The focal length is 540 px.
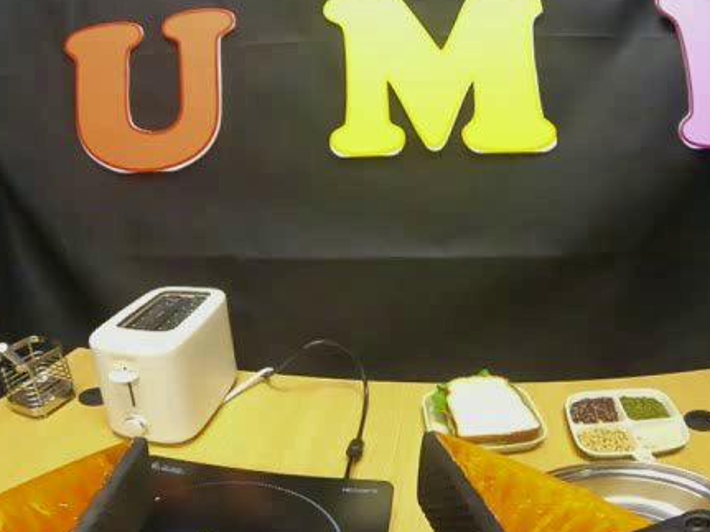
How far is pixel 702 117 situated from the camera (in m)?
0.67

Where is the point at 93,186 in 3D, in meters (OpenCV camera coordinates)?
(-0.427, -0.142, 0.777)

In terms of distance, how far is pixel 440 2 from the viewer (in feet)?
2.21

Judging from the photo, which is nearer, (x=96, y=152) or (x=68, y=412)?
(x=68, y=412)

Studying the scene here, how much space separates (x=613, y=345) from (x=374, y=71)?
620 mm

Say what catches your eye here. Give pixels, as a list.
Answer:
- wire holder (35, 374)

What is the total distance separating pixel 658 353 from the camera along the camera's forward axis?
2.585 ft

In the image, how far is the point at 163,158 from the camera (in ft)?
2.50

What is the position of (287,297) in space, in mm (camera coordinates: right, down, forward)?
(-103, 56, 809)

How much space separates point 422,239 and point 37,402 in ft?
1.96

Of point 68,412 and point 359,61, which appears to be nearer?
point 68,412

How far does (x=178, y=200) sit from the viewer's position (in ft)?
2.55

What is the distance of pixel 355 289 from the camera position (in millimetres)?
797

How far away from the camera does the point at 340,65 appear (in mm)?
710

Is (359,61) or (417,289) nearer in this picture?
(359,61)

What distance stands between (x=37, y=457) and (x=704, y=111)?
1074 millimetres

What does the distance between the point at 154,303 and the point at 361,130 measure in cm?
40.2

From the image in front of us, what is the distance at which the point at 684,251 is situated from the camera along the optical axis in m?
0.73
